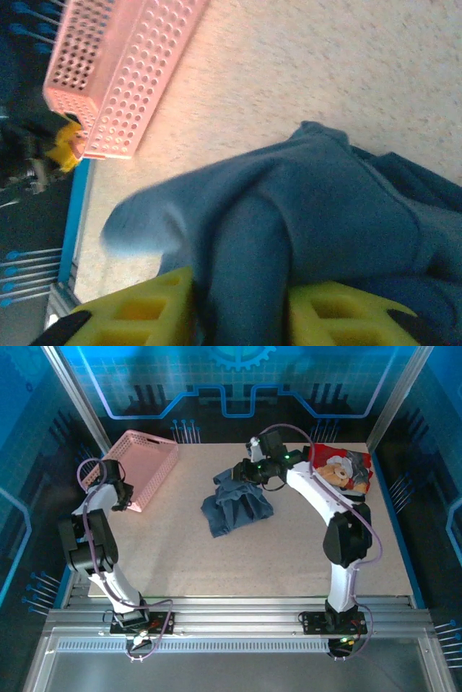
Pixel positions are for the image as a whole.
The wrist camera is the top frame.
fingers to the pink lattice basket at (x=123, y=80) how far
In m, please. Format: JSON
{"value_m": 0.368}
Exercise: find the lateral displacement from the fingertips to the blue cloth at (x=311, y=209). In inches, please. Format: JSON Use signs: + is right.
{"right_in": 0.8}
